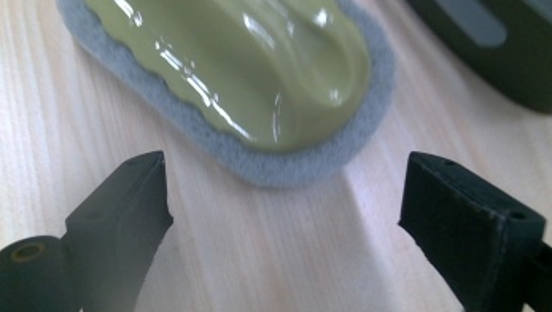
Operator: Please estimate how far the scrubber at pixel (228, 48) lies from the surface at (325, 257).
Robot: 9 cm
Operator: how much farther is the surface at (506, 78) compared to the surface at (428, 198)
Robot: 5 cm
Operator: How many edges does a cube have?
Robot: Twelve
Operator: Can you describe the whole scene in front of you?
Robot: A scrubber with a shiny, moulded plastic handle and a soft pad lies on a pale wood-grain surface. My two black gripper fingers reach in from the lower left and right. Part of a dark, rounded object shows in the upper right corner.
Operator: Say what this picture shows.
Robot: It shows a scrubber on a light wooden surface, seen between two gripper fingers, with part of a dark object nearby.
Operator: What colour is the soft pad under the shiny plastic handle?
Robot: Grey
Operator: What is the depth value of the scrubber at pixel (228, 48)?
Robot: 11 cm
